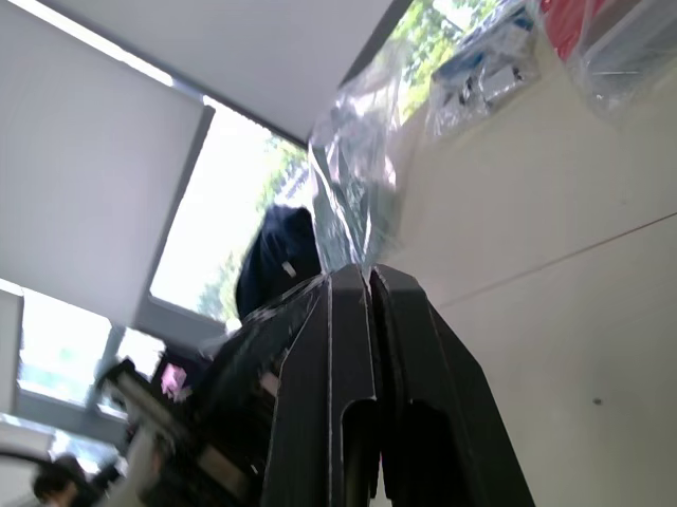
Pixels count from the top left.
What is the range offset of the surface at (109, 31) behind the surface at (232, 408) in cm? By about 69.5 centimeters.
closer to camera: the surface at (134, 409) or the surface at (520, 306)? That's the surface at (134, 409).
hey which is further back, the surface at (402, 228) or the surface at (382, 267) The surface at (402, 228) is more distant.
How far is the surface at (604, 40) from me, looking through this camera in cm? 26.0 centimeters.
